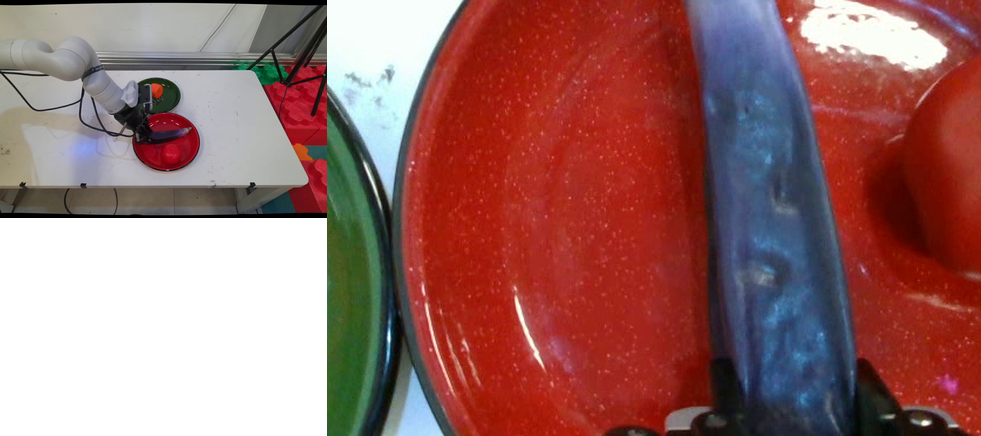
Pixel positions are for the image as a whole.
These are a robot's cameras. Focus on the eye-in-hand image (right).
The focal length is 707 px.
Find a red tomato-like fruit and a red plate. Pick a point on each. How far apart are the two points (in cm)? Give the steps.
Red tomato-like fruit: pixel (978, 171), depth ≈ 19.4 cm
Red plate: pixel (568, 290), depth ≈ 23.2 cm
Gap across the image ≈ 12.1 cm
Depth gap = 23.2 - 19.4 = 3.8 cm
Distance = sqrt(gap across the image^2 + depth gap^2) = sqrt(12.1^2 + 3.8^2) = 12.7 cm
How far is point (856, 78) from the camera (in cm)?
24.6
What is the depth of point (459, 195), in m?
0.220
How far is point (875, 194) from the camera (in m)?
0.240
